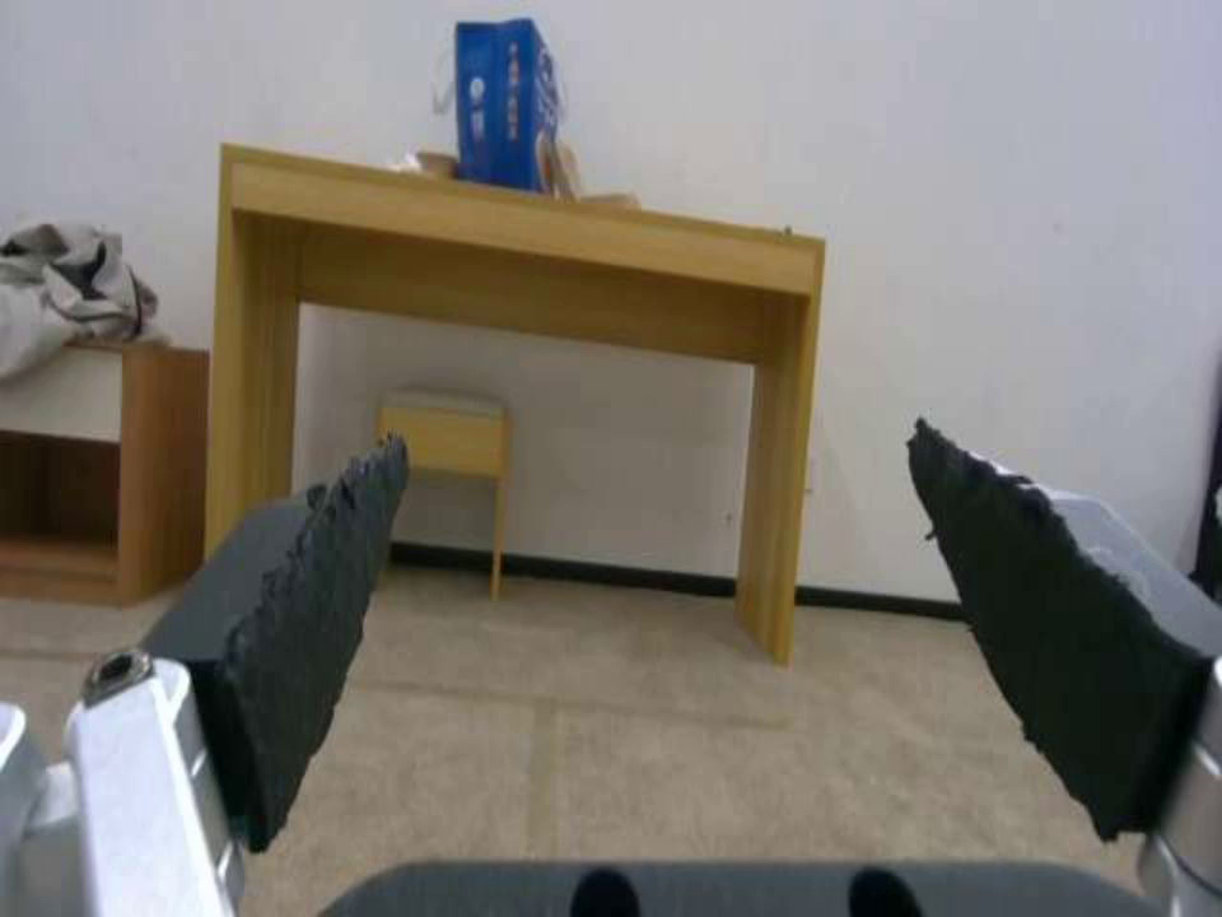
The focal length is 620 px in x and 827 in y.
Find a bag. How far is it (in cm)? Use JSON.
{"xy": [507, 93], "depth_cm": 146.1}
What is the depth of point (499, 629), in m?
1.51
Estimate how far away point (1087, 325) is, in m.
2.01
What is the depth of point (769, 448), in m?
1.69
